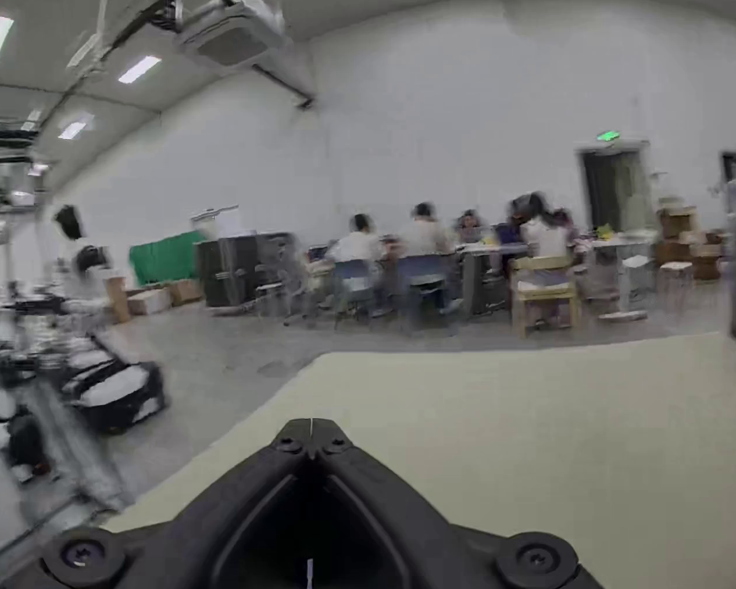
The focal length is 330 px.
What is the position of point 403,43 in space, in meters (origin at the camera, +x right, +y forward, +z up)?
(0.890, 5.262, 4.865)

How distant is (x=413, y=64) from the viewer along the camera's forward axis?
5.333 meters

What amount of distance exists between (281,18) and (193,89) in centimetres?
531.3

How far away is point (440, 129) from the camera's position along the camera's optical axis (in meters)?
5.513

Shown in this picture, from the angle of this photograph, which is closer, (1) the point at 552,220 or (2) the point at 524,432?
(2) the point at 524,432

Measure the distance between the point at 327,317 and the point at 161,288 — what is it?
461.6 cm

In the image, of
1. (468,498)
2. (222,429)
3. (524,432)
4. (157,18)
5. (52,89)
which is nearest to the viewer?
(468,498)

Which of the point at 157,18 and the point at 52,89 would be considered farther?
the point at 52,89

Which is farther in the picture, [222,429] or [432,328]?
[432,328]

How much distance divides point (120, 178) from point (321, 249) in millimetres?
8509

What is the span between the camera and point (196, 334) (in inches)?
165.65

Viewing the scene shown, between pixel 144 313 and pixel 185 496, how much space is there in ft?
22.835

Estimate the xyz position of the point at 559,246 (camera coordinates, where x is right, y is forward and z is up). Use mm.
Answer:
(1680, 2589, 388)

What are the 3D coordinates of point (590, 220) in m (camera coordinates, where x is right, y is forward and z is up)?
(4.285, 5.347, 1.323)

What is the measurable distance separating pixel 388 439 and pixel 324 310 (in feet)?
12.385

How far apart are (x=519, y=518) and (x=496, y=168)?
5.897 metres

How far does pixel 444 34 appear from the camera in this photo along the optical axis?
16.406 ft

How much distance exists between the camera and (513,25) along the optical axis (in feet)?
15.033

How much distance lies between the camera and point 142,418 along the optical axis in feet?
5.950

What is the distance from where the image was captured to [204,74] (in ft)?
19.475

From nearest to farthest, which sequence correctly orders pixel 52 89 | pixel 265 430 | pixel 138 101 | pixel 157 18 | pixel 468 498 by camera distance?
1. pixel 468 498
2. pixel 265 430
3. pixel 157 18
4. pixel 52 89
5. pixel 138 101

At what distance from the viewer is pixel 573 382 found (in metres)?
0.989

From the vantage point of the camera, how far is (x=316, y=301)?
4188mm
